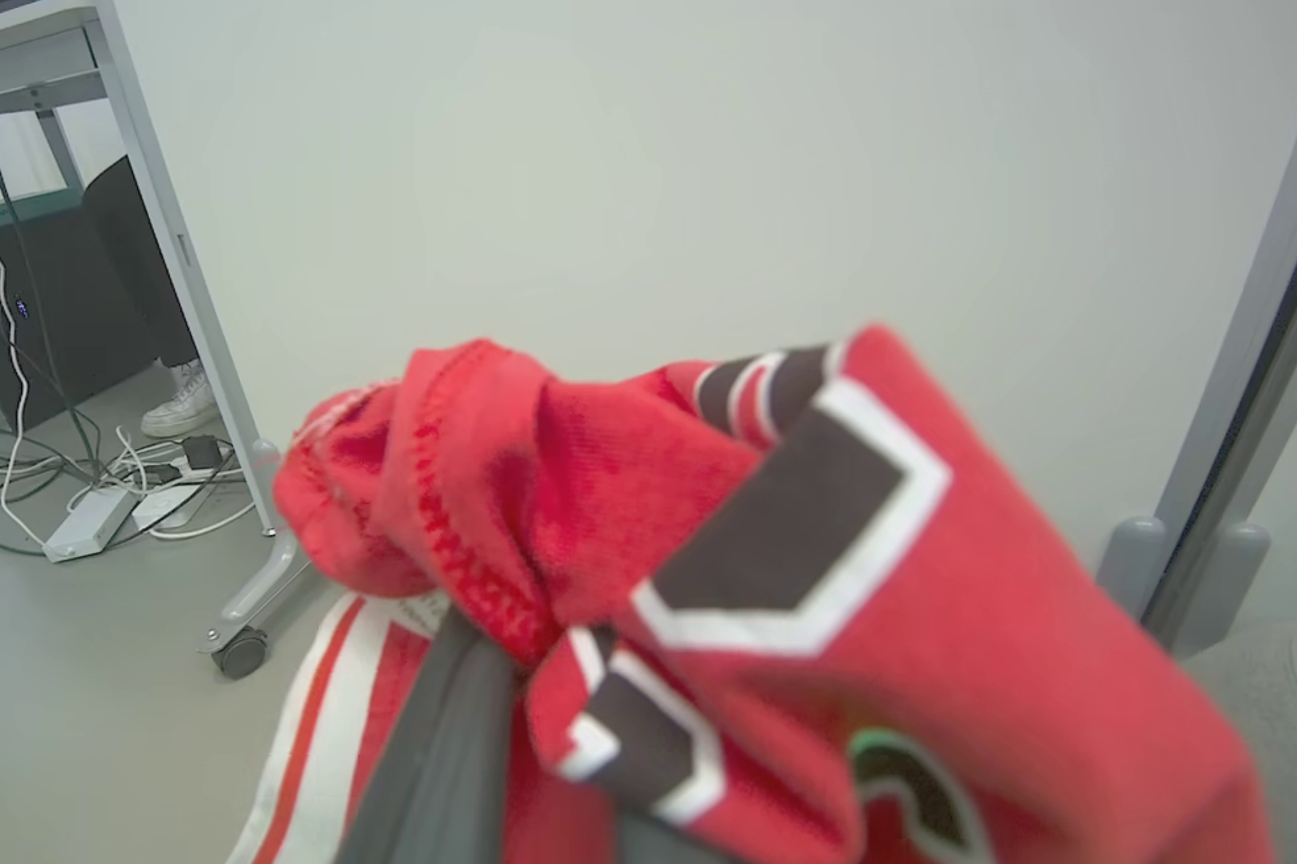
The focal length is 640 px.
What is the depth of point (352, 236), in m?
0.64
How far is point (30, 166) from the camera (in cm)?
140.9
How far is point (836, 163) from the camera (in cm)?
47.7
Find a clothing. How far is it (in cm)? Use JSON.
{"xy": [115, 208], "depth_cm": 117.6}
